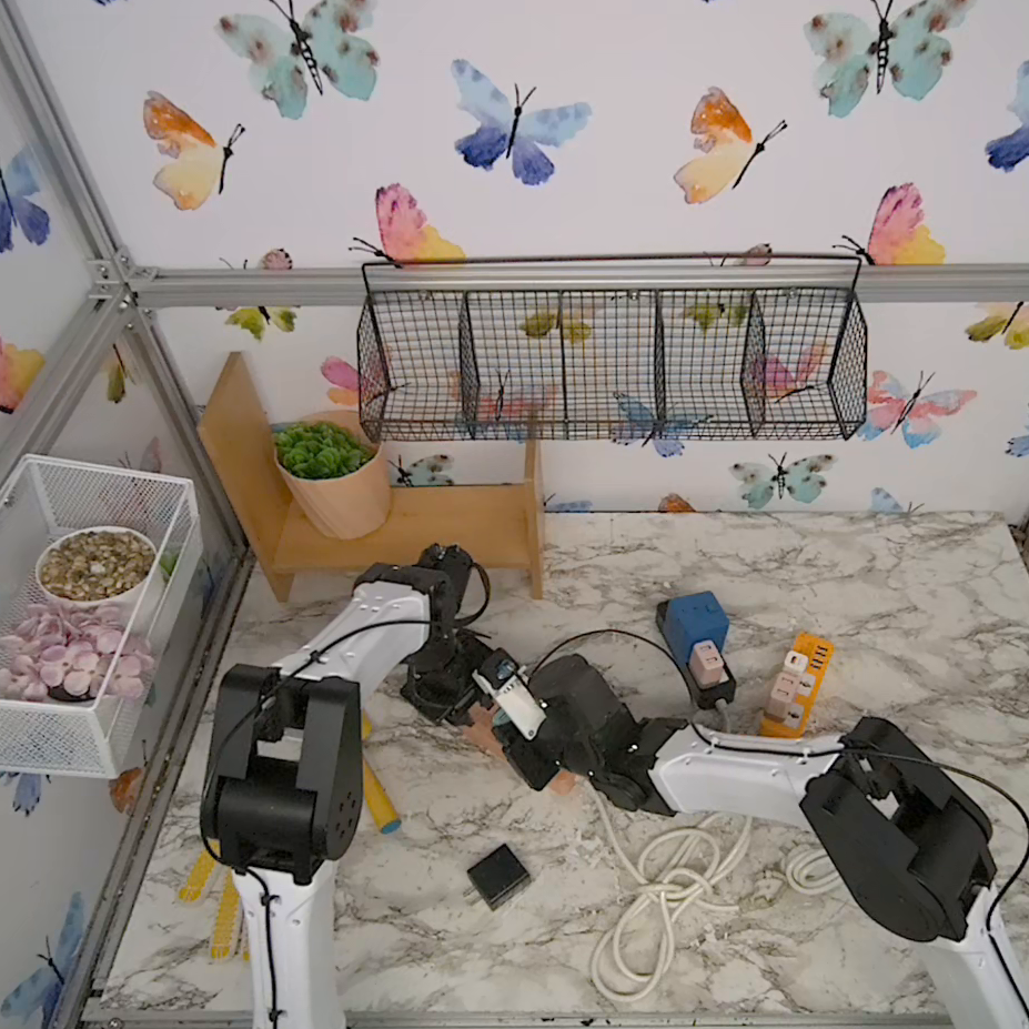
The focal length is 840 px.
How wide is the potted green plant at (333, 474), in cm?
13.9
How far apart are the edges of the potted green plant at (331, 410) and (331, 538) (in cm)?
16.5
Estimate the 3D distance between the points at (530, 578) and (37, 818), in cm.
60.6
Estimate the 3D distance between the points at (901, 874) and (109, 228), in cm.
100.0
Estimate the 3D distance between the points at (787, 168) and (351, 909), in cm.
90.7
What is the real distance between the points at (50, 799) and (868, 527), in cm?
108.1
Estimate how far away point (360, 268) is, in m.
0.922
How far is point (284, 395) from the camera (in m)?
1.094
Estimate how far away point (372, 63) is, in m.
0.810
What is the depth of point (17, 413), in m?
0.791
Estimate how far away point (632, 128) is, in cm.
86.1
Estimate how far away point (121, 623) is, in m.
0.665
